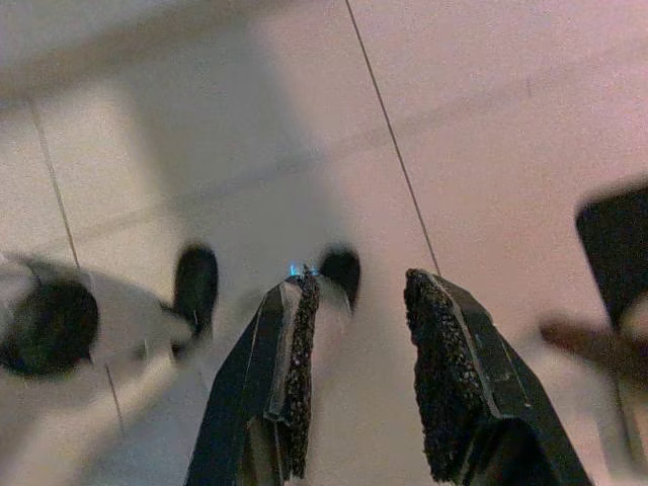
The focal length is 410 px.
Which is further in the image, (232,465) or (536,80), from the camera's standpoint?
(536,80)

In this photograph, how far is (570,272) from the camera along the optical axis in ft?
2.084

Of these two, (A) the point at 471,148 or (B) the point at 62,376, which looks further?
(A) the point at 471,148

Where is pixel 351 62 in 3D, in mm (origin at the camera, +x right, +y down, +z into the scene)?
(44, -278, 648)

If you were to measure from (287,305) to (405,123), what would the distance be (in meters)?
0.597

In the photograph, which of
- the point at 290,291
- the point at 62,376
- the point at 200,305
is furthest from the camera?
the point at 200,305

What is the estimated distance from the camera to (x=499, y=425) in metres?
0.068

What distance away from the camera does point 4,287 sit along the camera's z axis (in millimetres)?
314

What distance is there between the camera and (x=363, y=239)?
64.7 centimetres

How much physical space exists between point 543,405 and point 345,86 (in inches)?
25.12

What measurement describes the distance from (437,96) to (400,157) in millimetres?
111

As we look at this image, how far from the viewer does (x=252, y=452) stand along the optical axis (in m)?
0.068

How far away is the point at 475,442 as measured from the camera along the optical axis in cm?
7.2

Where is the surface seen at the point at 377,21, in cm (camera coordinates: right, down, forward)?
(8.3, -34.2, 64.5)

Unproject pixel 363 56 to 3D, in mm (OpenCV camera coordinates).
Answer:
(63, -288, 647)

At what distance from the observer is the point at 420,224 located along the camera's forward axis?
0.640 metres

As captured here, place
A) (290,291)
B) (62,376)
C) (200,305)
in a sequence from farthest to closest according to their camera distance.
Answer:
1. (200,305)
2. (62,376)
3. (290,291)

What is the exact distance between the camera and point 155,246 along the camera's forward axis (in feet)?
2.134

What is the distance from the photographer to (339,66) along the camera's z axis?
0.649 meters

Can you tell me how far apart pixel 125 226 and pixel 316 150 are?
12.97 inches

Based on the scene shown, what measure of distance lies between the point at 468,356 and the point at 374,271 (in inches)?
22.58

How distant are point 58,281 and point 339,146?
431 mm

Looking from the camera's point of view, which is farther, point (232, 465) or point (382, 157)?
point (382, 157)
